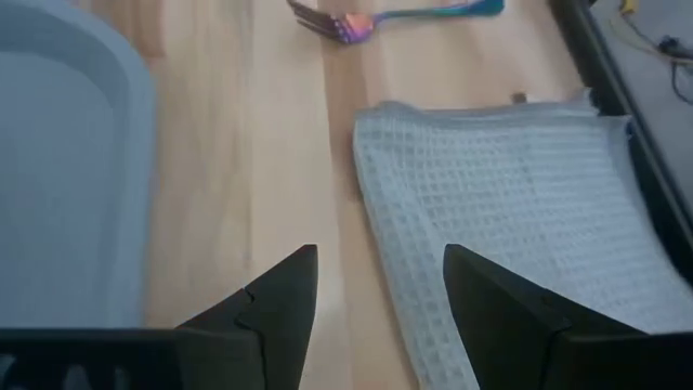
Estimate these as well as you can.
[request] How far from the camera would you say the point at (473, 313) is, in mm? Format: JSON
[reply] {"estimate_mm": 85}
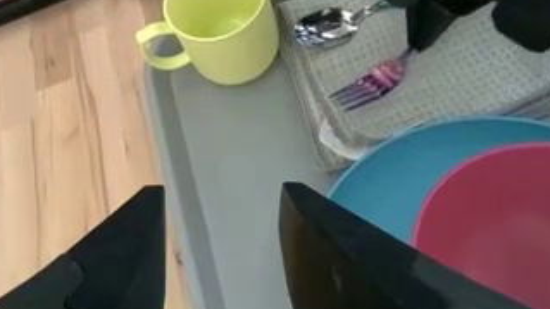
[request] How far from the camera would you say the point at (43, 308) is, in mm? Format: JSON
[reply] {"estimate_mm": 59}
